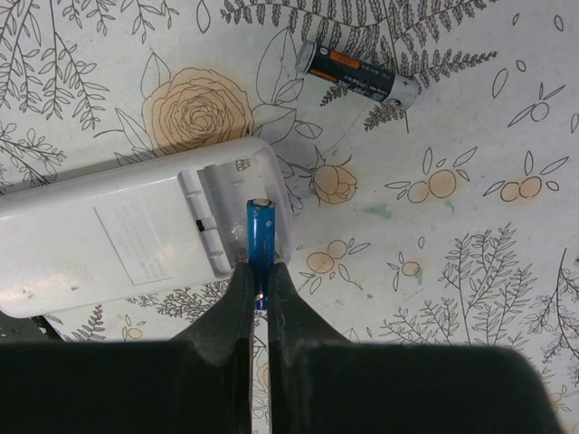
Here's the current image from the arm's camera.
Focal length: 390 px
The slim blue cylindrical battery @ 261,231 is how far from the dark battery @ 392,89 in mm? 64 millimeters
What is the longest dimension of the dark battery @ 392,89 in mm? 42 millimeters
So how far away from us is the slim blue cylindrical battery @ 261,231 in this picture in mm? 136 millimeters
